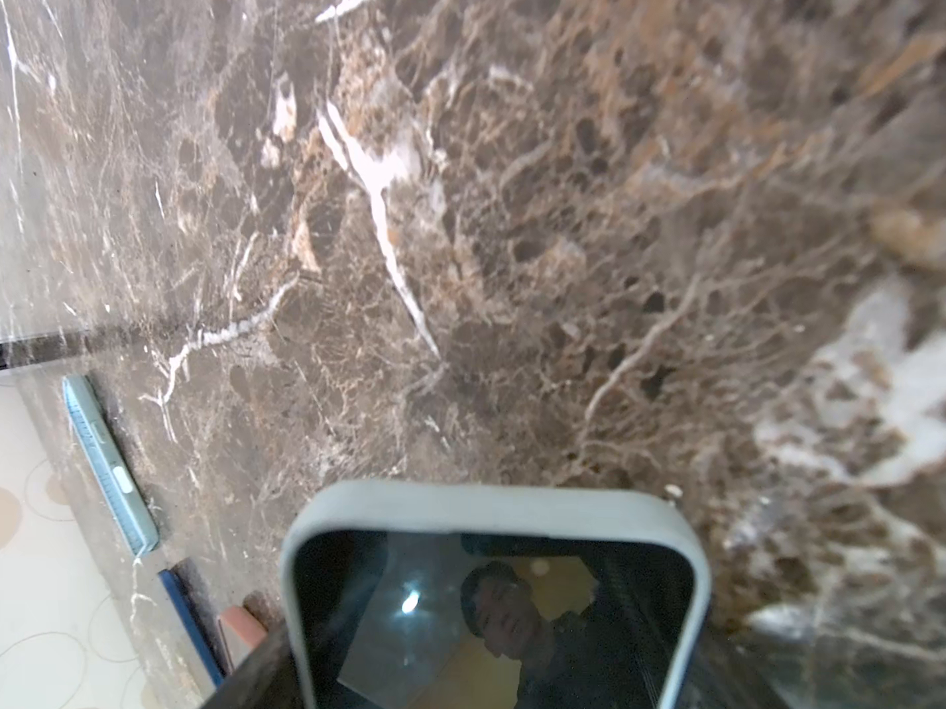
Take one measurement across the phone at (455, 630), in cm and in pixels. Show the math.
Actual size ≈ 7.4 cm
Edge pixels: (288, 630), (700, 630)
Size in the image = 700 - 288 = 412 px
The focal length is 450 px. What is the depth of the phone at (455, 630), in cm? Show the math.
Distance from the camera = focal length × actual size / size in the image = 450 × 7.4 / 412 = 8.1 cm
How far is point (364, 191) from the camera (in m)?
0.120
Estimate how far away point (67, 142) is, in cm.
25.2
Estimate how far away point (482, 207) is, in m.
0.099
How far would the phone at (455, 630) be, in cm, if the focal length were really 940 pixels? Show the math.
Distance from the camera = focal length × actual size / size in the image = 940 × 7.4 / 412 = 16.9 cm
